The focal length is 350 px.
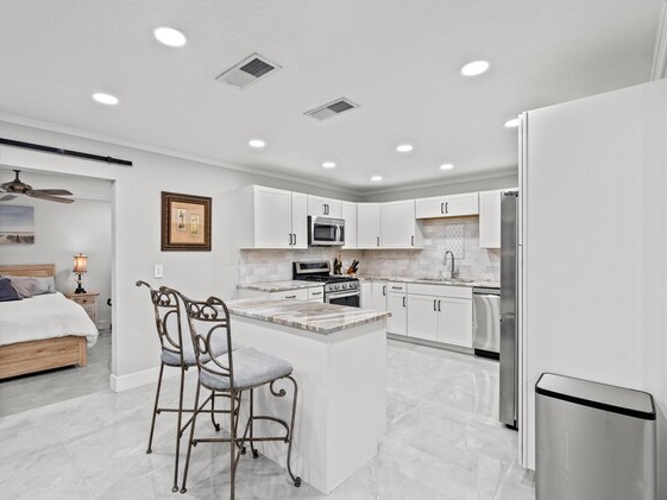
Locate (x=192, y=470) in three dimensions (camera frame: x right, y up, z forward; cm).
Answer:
(-84, -131, 205)

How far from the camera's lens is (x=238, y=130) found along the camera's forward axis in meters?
3.07

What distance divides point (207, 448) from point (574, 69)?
326cm

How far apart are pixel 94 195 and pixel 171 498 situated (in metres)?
5.64

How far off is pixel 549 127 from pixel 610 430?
1462 millimetres

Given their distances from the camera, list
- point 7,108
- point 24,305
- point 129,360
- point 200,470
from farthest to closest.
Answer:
point 24,305
point 129,360
point 7,108
point 200,470

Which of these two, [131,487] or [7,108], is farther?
[7,108]

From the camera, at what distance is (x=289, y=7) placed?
59.4 inches

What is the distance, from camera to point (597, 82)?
228 cm

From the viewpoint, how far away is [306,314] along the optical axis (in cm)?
218

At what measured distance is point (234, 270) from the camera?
14.2 ft

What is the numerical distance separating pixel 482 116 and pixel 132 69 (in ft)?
8.17

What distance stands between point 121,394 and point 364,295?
11.1ft

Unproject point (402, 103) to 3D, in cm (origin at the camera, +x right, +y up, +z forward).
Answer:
(49, 105, 255)

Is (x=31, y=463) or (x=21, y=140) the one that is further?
(x=21, y=140)

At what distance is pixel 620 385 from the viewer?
175 cm

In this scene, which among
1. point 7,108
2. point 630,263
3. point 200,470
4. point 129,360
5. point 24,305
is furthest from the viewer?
point 24,305

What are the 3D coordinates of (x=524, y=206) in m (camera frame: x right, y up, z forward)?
(1.07, 0.25, 2.01)

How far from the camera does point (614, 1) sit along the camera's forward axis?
1.53 m

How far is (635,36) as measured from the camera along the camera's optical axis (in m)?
1.79

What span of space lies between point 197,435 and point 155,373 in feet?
4.60

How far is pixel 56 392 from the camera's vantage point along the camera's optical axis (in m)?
3.24
